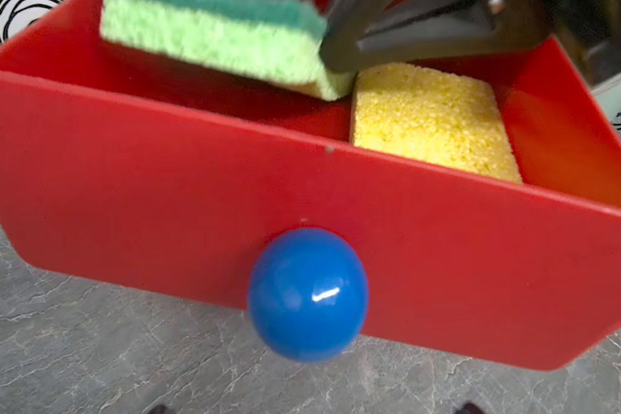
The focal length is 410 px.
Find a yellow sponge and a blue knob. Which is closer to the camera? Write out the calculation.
Yellow sponge: pixel (427, 115), depth ~ 18.3 cm
Blue knob: pixel (309, 284), depth ~ 9.2 cm
Comparison: 9.2 < 18.3
Closer: blue knob
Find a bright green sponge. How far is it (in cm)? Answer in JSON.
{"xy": [249, 33], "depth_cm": 13.2}
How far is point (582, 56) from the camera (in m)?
0.121
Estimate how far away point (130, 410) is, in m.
0.242
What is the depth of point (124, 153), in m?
0.099
